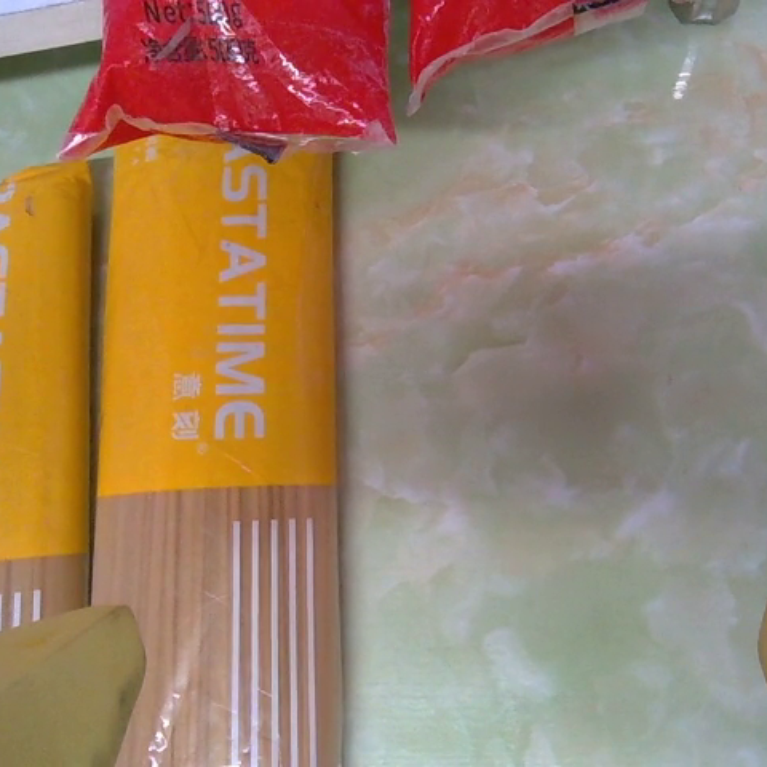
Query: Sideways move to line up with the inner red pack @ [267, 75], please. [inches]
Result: 1.7in left.
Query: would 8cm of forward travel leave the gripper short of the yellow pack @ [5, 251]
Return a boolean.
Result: True
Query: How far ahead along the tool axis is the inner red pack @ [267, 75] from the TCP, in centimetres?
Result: 10.0cm.
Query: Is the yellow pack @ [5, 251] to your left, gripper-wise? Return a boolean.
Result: True
